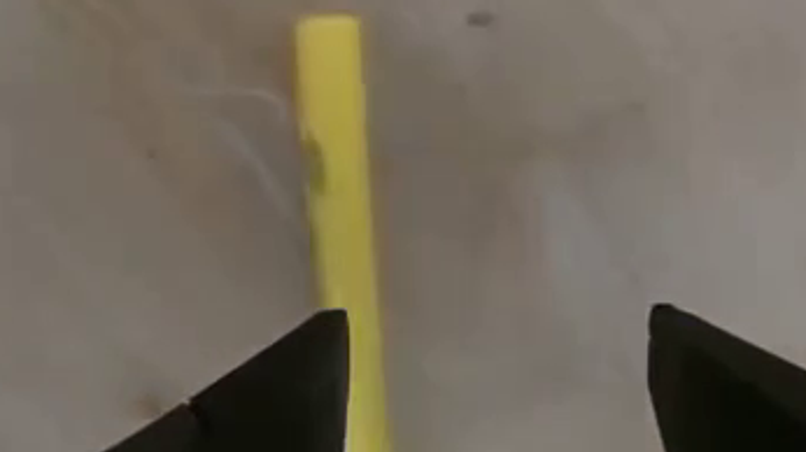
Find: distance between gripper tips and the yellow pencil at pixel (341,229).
About 3.0 cm

